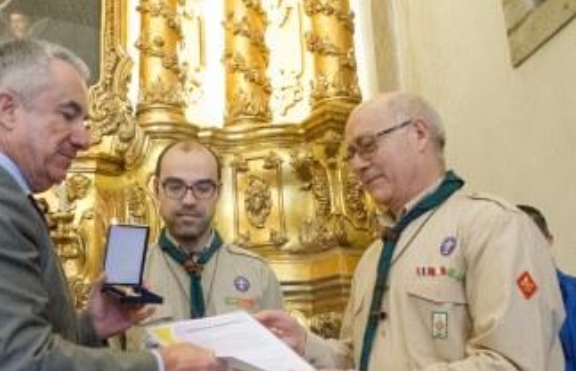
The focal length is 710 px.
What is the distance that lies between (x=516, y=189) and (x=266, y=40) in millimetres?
3026

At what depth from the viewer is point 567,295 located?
2437 mm

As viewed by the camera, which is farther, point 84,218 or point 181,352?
point 84,218

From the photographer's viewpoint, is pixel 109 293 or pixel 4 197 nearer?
pixel 4 197

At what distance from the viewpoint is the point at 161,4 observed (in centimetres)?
614

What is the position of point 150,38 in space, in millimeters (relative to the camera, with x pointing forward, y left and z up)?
(6018, 1170, 1224)

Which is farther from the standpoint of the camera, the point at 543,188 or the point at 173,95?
the point at 173,95

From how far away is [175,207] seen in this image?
238 cm

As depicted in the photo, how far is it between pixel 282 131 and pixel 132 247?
159 inches

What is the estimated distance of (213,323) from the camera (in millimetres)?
1521

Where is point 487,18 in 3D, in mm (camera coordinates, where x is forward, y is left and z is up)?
(4633, -1207, 1011)

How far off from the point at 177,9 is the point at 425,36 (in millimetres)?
2176

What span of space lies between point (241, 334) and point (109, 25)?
5.04 m

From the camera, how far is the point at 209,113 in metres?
6.25

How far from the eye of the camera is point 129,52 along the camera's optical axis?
6.12 meters

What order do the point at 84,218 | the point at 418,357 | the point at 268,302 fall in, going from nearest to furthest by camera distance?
the point at 418,357 < the point at 268,302 < the point at 84,218

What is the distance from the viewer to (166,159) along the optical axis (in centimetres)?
240

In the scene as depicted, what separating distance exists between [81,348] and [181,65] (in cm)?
501

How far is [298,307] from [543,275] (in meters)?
3.64

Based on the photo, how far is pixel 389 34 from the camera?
5.91 m

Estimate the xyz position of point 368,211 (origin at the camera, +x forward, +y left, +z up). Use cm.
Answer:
(537, -58, -20)

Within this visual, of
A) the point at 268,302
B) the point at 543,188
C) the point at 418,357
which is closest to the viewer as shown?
the point at 418,357

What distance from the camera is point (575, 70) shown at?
3.75m
